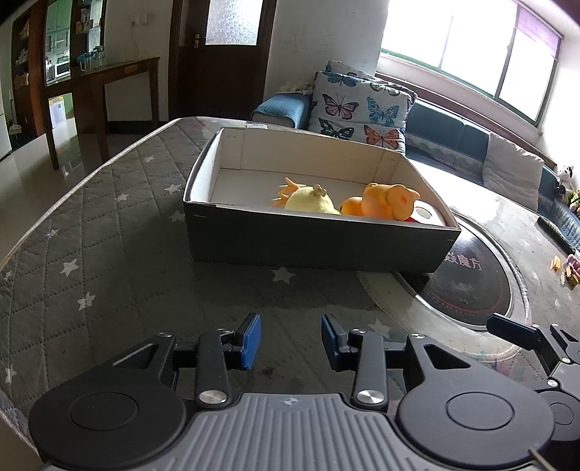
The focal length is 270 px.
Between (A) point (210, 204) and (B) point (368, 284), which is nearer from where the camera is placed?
(A) point (210, 204)

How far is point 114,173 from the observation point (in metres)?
0.36

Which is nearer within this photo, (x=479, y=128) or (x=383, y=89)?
(x=383, y=89)

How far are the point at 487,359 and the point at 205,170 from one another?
14.45 inches

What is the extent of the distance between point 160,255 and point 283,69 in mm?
1909

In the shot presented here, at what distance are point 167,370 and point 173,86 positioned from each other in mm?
2451

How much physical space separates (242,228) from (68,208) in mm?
291

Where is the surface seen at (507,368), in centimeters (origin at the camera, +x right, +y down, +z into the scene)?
(23.7, 12.5, 20.6)

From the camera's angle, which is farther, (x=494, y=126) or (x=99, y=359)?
(x=494, y=126)

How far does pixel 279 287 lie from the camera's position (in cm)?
25.0

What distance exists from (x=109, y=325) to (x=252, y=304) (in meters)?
0.13

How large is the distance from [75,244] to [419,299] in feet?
1.31

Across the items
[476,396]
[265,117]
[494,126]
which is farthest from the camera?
[494,126]

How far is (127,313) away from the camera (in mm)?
201

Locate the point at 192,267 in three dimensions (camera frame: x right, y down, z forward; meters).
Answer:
(-0.097, 0.012, 0.251)

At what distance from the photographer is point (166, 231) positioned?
28.1cm

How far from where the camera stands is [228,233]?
0.23 meters

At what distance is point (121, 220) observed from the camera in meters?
0.28

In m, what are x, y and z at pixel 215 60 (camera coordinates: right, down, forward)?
(-0.641, -1.628, 1.761)

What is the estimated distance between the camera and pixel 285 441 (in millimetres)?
46

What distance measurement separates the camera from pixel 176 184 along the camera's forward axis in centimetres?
35.2

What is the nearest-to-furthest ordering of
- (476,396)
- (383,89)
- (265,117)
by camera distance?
1. (476,396)
2. (265,117)
3. (383,89)

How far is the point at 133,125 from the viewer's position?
2.02 meters
